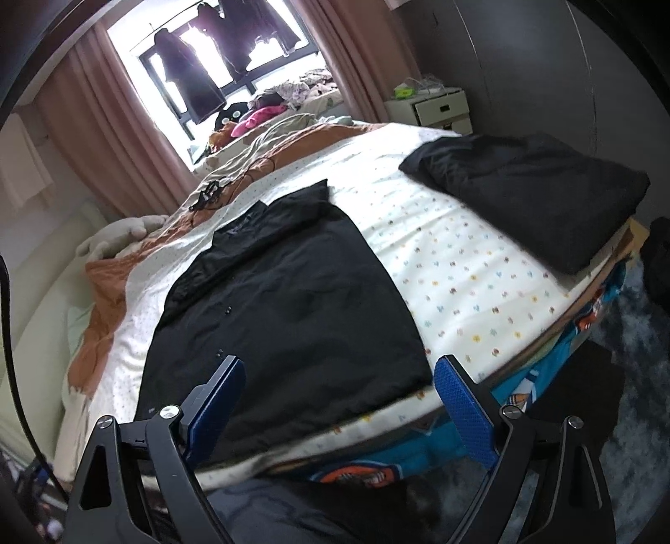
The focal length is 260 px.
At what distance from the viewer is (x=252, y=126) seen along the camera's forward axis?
1.48 metres

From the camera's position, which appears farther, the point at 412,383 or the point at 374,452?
the point at 374,452

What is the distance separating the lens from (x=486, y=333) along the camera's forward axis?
0.22 metres

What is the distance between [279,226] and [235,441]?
15.47 inches

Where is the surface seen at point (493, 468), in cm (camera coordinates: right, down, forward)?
(4.1, 4.9, 4.7)

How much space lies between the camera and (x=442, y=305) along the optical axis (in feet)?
0.85

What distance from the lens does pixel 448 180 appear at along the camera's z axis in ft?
1.14

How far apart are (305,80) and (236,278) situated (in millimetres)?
1722

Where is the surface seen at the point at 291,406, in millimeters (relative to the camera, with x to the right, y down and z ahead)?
(-47, 119, 235)

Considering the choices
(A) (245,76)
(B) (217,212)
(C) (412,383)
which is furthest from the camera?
(A) (245,76)

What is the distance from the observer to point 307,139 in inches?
32.78

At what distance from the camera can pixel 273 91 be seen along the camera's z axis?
4.546ft

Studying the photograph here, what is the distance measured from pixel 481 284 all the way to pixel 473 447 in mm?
228

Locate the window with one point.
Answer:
(271,68)

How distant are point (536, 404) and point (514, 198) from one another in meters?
0.33

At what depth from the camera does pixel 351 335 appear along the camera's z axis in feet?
0.89

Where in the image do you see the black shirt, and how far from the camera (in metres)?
[285,310], 0.339 metres

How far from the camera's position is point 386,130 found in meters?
0.76

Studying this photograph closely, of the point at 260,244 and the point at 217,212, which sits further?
the point at 217,212
